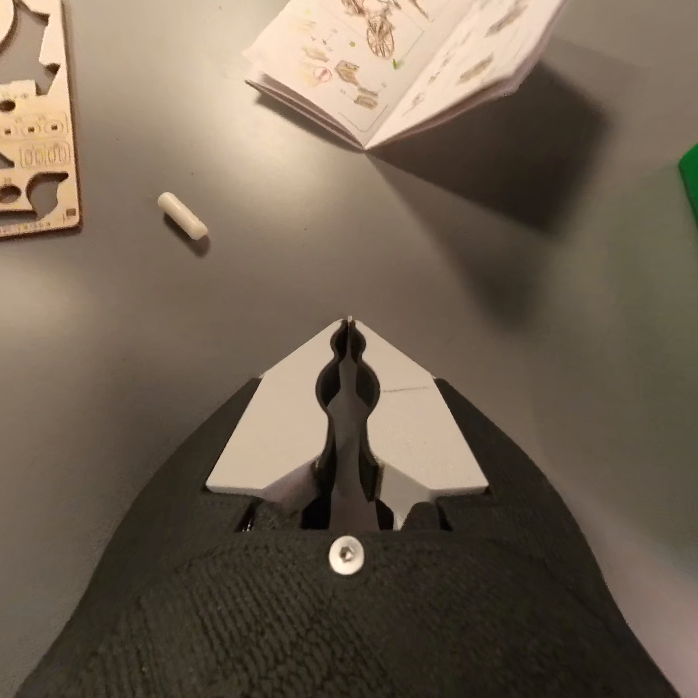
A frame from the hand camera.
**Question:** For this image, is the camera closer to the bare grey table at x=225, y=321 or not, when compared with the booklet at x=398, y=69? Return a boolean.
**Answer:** true

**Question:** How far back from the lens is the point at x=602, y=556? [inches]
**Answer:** I'd say 5.7 in.

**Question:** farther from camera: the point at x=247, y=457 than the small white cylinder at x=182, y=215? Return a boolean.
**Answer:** false

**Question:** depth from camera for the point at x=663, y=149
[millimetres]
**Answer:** About 208 mm.

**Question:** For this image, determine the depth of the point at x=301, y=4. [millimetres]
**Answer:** I'd estimate 183 mm.

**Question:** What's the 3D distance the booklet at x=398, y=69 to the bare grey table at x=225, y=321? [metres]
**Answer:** Close to 0.197 m.

